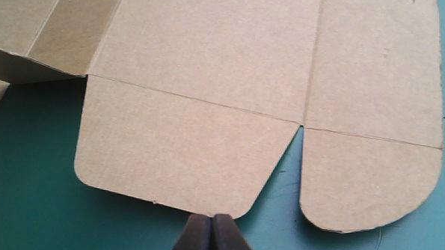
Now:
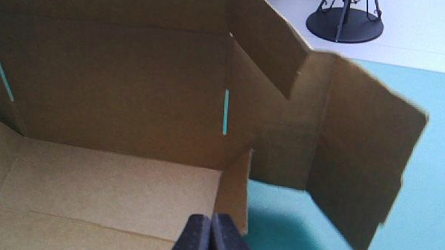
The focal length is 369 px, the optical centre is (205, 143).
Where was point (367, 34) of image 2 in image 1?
out of view
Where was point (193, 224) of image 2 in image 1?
on the gripper
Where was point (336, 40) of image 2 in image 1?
out of view
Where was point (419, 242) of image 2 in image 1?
[439, 3]
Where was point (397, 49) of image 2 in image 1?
out of view
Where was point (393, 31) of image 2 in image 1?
out of view
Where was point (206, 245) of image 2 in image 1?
on the gripper
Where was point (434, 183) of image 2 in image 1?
out of view
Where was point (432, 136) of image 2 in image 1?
out of view
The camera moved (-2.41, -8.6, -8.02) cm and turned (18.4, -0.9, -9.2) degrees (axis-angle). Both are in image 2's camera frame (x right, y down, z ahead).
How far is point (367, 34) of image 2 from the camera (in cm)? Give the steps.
In image 1: out of view, so can't triangulate
Depth by eye: about 248.3 cm
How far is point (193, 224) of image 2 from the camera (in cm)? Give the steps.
In image 1: it moves with the camera, so can't triangulate
Depth by eye: about 10.7 cm
